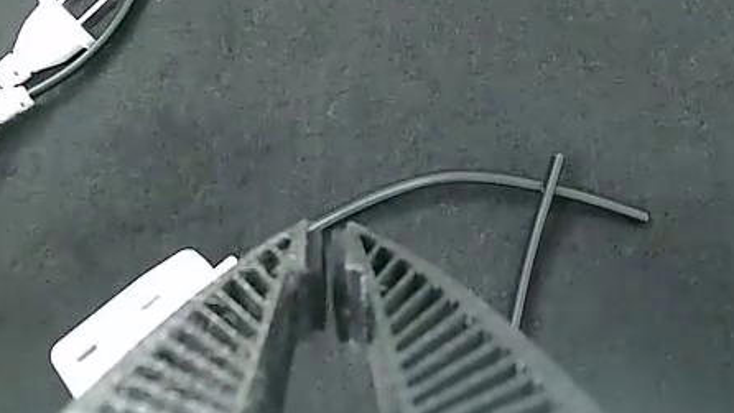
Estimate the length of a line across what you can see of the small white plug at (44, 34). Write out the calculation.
Actual size ≈ 2.1 cm
Edge pixels: (31, 11), (60, 63)
Apparent size = √((60 − 31)² + (63 − 11)²) = 60 px
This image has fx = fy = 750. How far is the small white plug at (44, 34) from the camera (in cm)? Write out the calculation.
Depth = focal length × actual size ÷ apparent size = 750 × 2.1 ÷ 60 = 26.2 cm
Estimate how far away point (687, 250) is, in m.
0.22
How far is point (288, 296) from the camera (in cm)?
11.6
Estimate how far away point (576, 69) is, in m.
0.24
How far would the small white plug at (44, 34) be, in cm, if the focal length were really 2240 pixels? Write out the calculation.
Depth = focal length × actual size ÷ apparent size = 2240 × 2.1 ÷ 60 = 78.4 cm
